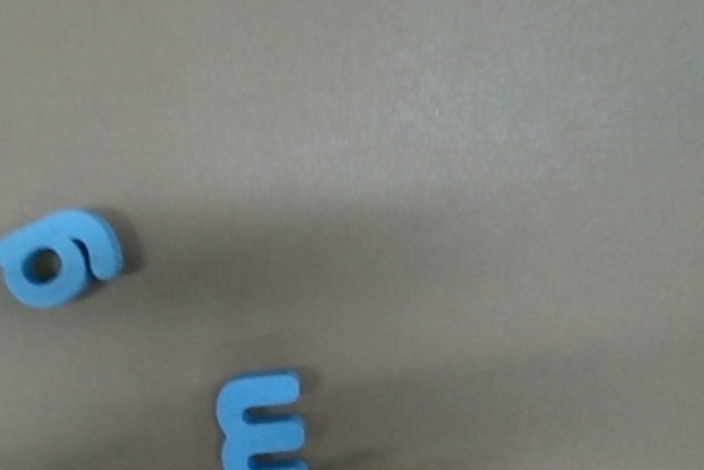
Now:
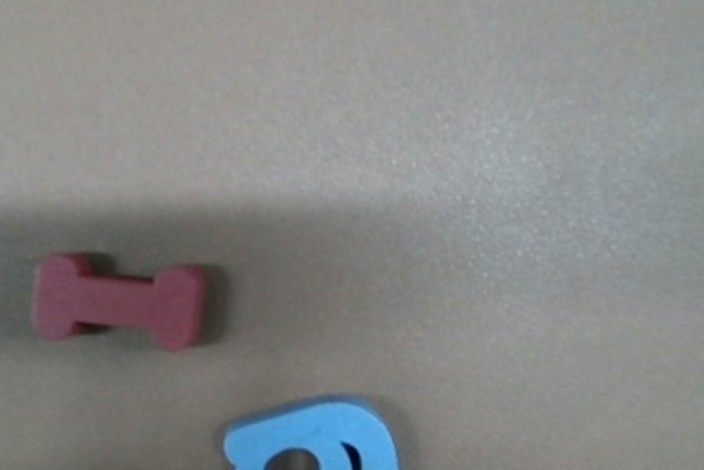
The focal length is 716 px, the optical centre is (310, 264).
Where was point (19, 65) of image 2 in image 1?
out of view
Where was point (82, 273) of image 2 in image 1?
out of view
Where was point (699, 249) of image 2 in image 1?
[317, 64]
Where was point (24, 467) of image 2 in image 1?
out of view
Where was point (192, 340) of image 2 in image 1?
out of view
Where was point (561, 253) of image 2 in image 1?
[215, 83]
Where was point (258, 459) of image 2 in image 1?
[17, 260]
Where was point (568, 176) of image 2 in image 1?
[211, 26]
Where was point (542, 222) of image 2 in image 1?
[198, 63]
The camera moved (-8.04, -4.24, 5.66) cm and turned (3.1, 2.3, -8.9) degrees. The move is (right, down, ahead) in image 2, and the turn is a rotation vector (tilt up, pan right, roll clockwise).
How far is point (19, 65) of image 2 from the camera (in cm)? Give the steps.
In image 1: out of view, so can't triangulate
Estimated depth ≈ 14.6 cm
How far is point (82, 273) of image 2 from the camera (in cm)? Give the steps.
In image 1: out of view, so can't triangulate
Estimated depth ≈ 14.0 cm
